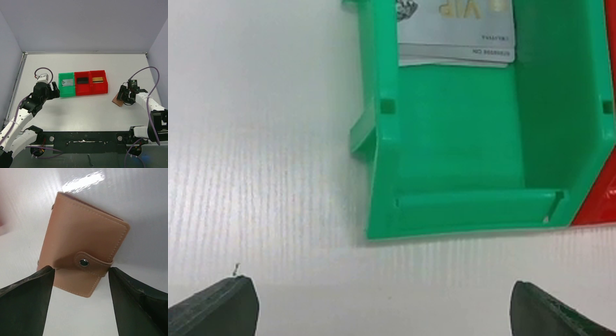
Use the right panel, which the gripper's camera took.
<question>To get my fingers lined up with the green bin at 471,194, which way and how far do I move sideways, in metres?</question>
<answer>Maybe 0.043 m right.</answer>
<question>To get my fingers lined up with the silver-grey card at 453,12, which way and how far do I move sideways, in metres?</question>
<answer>Maybe 0.039 m right.</answer>
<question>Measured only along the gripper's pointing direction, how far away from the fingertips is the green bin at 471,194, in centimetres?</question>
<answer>Approximately 9.7 cm.</answer>
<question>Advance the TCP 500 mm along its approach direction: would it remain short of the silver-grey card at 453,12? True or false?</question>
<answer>False</answer>
